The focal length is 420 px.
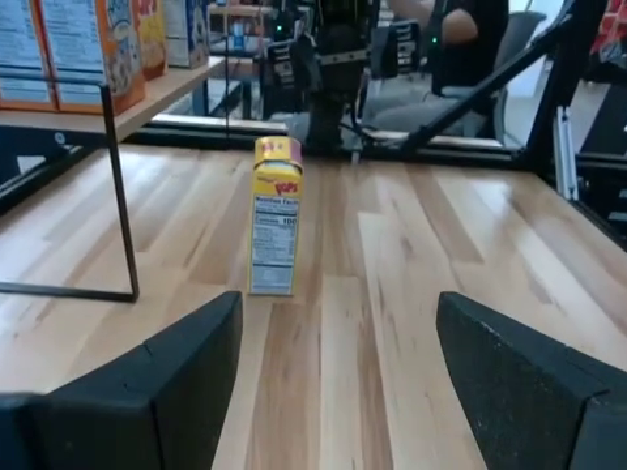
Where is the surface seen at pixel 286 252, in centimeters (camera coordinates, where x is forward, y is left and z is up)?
(36.1, 2.3, -1.5)

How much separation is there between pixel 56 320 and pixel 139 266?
0.090 m

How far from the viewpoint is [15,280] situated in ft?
1.232

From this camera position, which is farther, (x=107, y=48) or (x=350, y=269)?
(x=350, y=269)

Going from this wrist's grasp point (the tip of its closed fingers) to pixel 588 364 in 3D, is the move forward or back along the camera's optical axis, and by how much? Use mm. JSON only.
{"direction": "back", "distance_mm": 41}

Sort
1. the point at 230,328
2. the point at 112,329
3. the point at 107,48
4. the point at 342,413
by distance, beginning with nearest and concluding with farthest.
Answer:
1. the point at 230,328
2. the point at 342,413
3. the point at 107,48
4. the point at 112,329

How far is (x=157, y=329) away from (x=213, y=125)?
1.667 ft

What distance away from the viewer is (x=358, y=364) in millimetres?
321

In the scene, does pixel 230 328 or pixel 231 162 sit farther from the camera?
pixel 231 162

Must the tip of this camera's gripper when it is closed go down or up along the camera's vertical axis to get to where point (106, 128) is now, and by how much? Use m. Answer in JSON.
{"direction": "up", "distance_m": 0.093}

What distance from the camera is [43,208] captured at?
49.6 centimetres

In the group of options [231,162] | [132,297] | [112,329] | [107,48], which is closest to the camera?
[107,48]

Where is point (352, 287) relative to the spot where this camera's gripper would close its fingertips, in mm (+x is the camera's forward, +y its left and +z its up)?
(294, -28, -30)

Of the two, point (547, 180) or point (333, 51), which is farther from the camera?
point (547, 180)

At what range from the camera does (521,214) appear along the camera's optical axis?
579 mm

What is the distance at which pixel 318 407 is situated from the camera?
284 millimetres

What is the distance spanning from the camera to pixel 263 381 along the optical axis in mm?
299

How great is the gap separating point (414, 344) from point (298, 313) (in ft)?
0.327

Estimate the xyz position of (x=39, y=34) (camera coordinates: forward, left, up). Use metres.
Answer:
(0.292, 0.192, 0.141)

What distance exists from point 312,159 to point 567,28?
0.421 metres

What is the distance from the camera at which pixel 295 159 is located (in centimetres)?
34.0

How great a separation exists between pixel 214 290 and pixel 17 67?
22.9 cm

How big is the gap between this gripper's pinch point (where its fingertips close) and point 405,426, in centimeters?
20.5

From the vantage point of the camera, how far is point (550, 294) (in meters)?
0.419

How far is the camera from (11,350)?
0.305 metres

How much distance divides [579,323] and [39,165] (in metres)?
0.652

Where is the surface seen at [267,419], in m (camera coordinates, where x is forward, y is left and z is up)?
(0.272, 0.030, -0.120)
